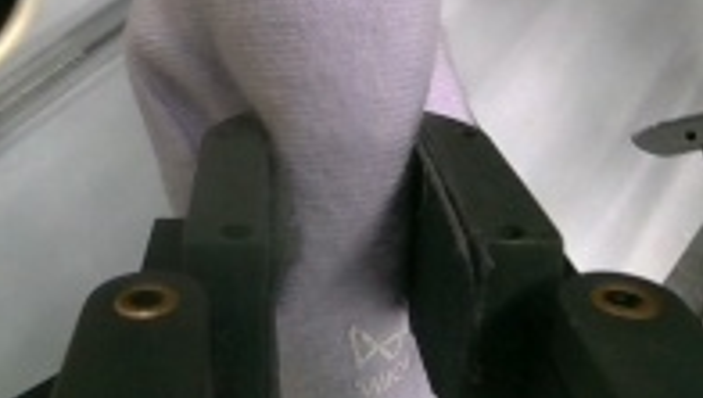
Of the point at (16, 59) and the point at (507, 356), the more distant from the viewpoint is the point at (16, 59).
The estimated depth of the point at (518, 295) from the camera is 7.8 centimetres.
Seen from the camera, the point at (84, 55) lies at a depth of 21.0 centimetres.
